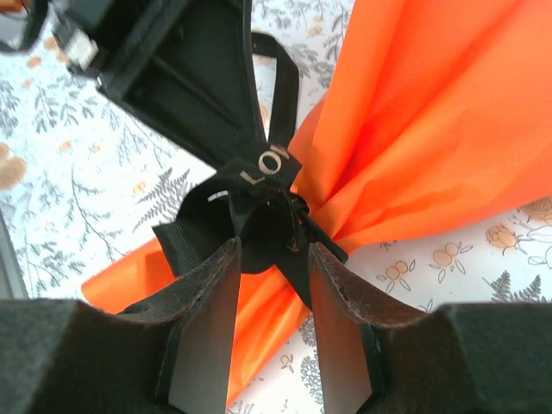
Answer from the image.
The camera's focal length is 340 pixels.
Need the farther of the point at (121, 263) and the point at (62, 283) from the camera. the point at (62, 283)
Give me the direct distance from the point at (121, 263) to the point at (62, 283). about 13.9 cm
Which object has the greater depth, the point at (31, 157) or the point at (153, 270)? the point at (31, 157)
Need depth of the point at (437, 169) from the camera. about 20.7 cm
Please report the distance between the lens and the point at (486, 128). about 19.5 cm
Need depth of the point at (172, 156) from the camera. about 33.2 cm
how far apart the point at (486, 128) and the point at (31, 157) about 43.0 cm
